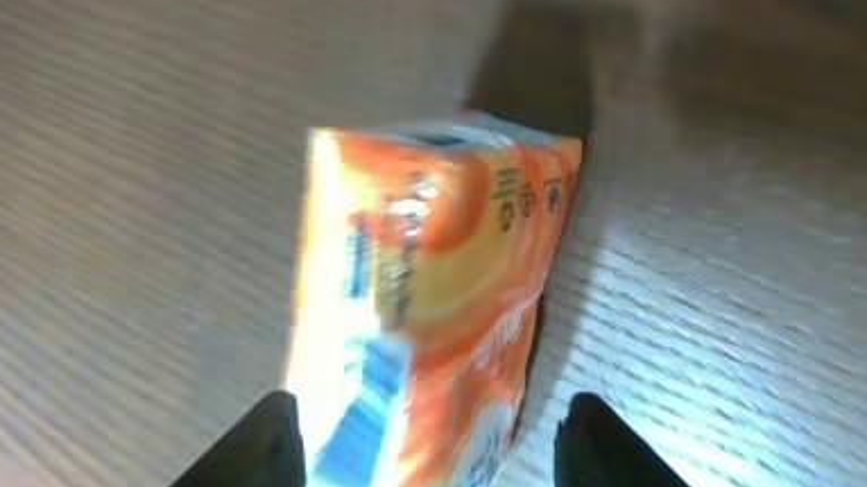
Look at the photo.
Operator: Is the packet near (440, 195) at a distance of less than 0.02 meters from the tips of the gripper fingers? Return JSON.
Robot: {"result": false}
